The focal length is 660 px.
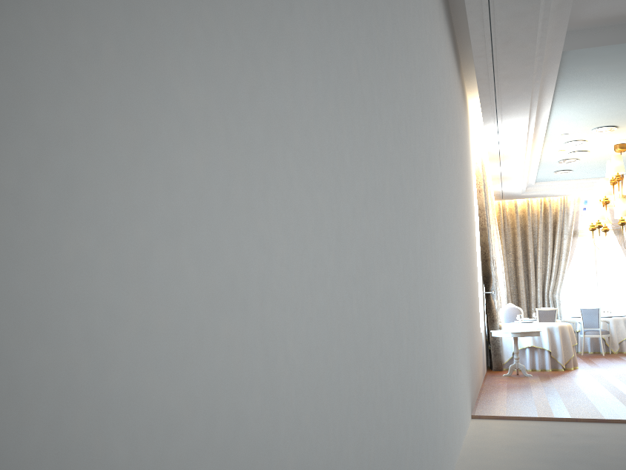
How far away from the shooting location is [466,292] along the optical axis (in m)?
7.77

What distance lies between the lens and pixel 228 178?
119 centimetres

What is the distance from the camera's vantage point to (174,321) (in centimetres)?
97

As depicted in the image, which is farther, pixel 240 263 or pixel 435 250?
pixel 435 250

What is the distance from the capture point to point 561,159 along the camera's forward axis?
14489 millimetres

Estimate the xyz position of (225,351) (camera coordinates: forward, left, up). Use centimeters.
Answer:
(114, 15, -20)

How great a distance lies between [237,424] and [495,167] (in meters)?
13.4

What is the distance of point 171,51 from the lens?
101 centimetres

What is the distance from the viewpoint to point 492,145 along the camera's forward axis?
1193 centimetres

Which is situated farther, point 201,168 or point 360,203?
point 360,203

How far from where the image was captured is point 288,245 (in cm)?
150

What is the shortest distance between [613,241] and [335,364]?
24.4 meters

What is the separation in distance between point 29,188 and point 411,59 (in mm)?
3432

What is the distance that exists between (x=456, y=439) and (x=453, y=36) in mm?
4713

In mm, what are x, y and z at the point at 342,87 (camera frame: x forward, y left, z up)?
(2109, -93, 469)

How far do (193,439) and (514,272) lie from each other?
59.8 ft

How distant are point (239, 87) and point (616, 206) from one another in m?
12.6

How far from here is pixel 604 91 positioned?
990 cm

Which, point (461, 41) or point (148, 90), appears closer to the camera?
point (148, 90)

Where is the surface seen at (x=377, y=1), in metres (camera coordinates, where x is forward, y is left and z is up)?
(2.83, -0.27, 1.00)

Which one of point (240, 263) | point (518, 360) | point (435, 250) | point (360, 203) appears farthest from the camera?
point (518, 360)

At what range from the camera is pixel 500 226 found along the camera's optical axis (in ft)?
60.0

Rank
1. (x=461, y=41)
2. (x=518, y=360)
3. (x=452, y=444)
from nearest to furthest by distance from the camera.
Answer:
(x=452, y=444)
(x=461, y=41)
(x=518, y=360)
